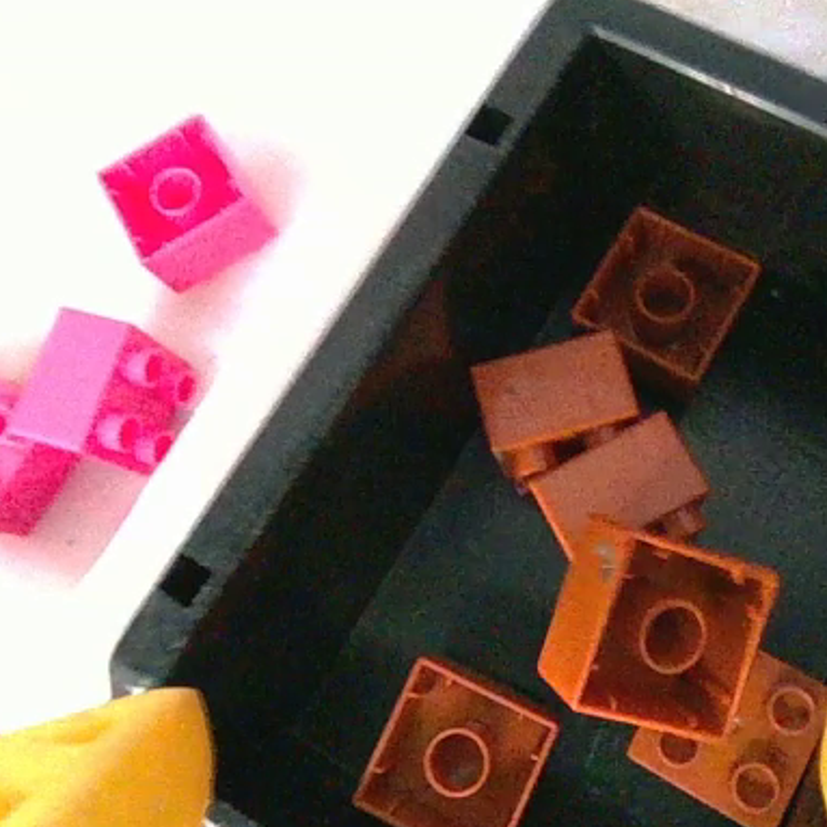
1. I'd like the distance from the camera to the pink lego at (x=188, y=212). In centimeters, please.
about 21.1cm
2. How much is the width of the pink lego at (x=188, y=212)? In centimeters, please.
about 3.1cm
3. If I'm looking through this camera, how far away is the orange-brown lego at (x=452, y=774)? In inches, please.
about 6.7in
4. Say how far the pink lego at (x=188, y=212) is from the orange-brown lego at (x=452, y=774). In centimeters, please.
about 14.6cm
